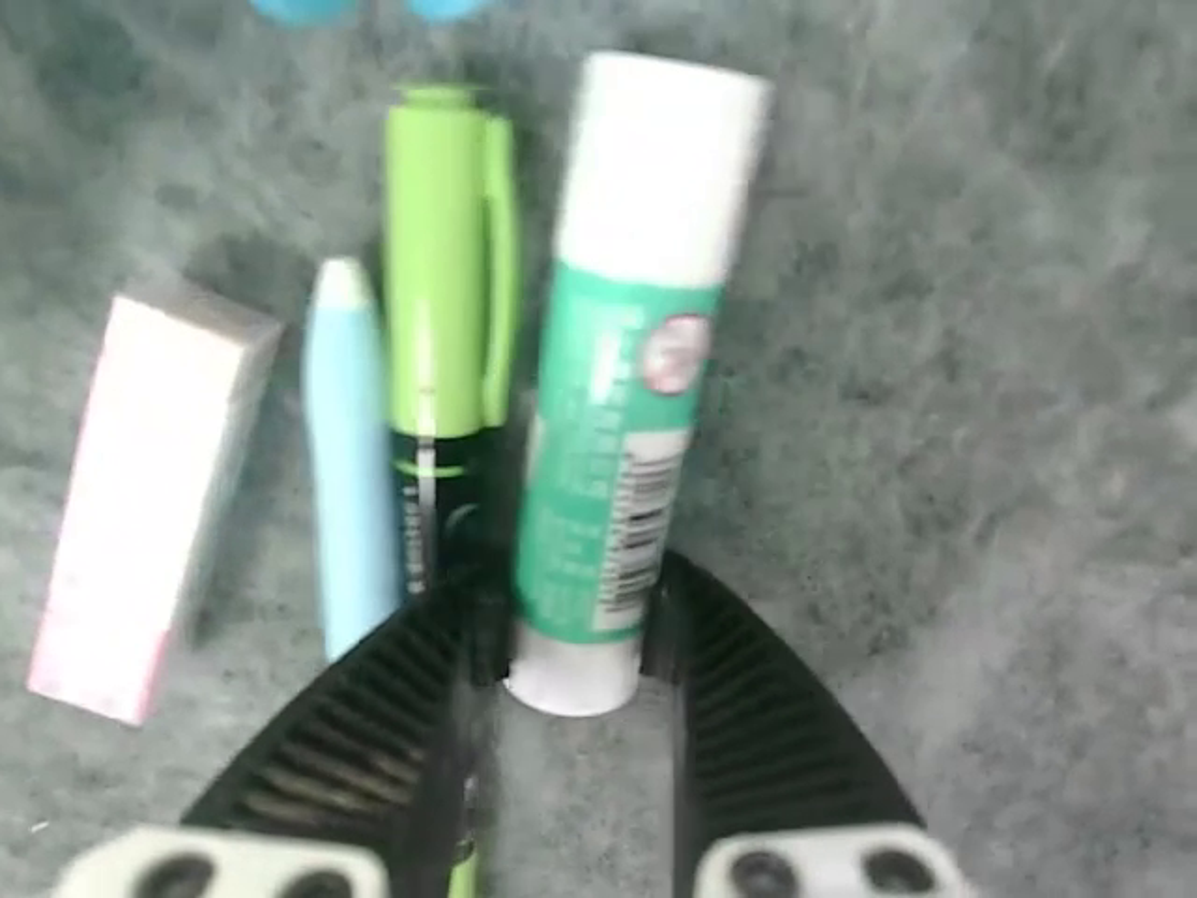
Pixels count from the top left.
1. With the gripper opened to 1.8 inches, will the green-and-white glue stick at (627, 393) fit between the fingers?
yes
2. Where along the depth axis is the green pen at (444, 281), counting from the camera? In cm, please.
Depth: 10.2 centimetres.
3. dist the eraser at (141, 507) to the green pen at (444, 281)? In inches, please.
The distance is about 1.9 inches.
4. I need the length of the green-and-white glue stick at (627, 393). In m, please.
It comes to about 0.085 metres.
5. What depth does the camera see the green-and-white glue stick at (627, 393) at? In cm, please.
The green-and-white glue stick at (627, 393) sits about 10.2 centimetres away.
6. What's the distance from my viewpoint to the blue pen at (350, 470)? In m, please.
Depth: 0.111 metres.
